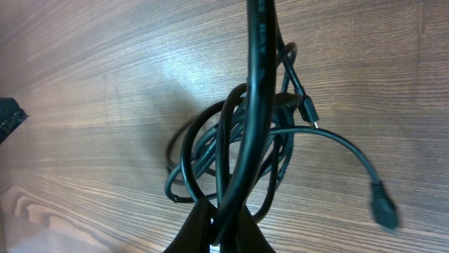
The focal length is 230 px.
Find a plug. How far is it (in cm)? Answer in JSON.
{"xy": [386, 216], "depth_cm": 23.6}
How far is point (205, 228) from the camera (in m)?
0.072
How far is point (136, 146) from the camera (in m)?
0.414
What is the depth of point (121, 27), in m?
0.412
